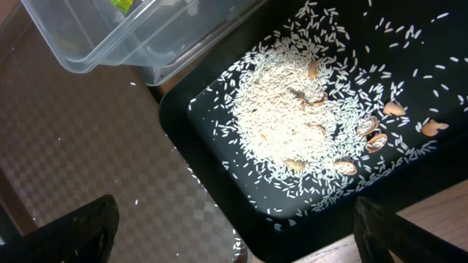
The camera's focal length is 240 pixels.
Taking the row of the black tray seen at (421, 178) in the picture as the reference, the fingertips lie below it.
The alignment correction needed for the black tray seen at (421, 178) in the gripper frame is 15.0 centimetres right and 4.1 centimetres down.
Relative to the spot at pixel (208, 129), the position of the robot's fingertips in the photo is lower.
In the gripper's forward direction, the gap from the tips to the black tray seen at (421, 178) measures 8.3 centimetres.
